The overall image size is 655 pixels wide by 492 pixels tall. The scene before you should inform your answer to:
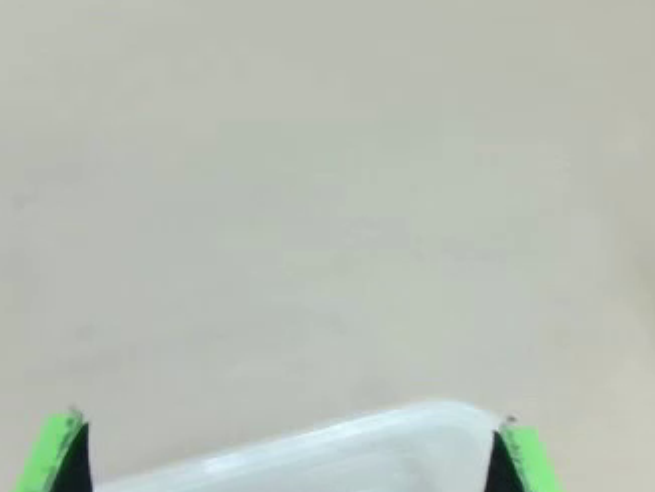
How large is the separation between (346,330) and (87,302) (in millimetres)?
152

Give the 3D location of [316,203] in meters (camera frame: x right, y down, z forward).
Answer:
(-0.006, -0.025, 0.435)

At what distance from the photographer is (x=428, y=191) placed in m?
0.444

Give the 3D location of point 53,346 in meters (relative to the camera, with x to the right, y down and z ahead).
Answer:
(-0.159, 0.059, 0.401)

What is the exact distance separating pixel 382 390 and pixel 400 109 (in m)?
0.174

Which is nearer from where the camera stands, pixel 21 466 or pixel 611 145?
pixel 21 466

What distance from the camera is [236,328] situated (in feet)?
1.358

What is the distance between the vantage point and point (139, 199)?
0.425m

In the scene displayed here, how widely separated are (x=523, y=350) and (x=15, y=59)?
0.373m

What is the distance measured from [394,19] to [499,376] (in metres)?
0.238

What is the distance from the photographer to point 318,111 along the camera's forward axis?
44.8cm

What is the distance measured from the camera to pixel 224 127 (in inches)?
17.32

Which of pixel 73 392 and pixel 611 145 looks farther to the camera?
pixel 611 145

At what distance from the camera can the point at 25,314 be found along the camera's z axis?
0.403 m

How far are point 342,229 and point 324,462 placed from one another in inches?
5.37

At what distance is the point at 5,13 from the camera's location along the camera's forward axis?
445mm

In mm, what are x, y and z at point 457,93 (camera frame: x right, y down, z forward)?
(85, -98, 460)

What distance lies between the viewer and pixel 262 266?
1.389 ft

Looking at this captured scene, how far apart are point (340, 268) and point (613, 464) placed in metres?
0.212

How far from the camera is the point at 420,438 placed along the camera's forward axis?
0.411m
